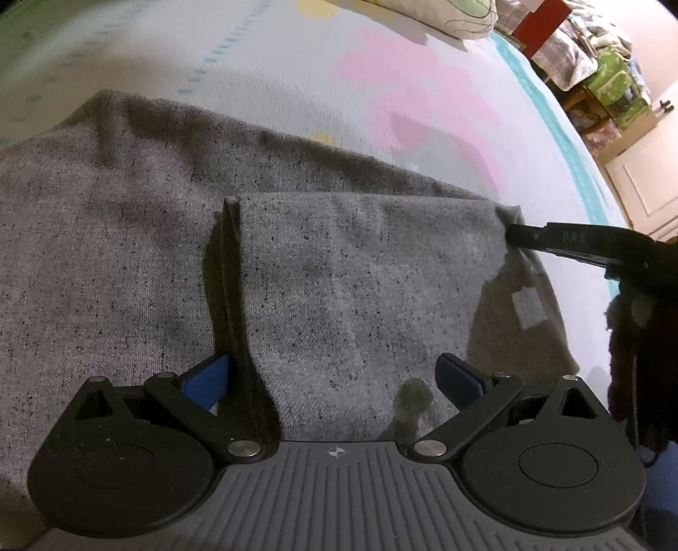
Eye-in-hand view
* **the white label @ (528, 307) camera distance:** 0.187 metres.
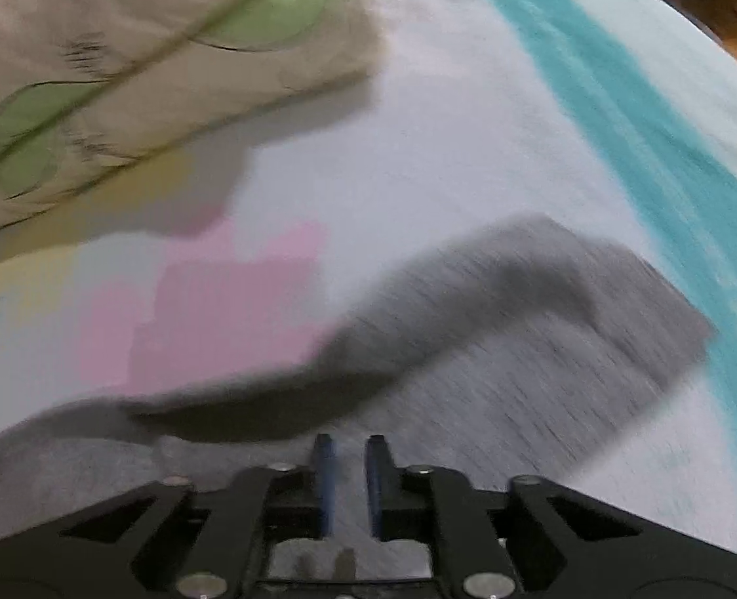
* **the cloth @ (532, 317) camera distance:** 0.238 metres.
